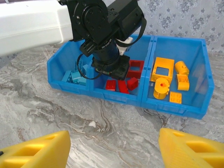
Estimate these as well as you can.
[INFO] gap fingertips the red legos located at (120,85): 35cm.
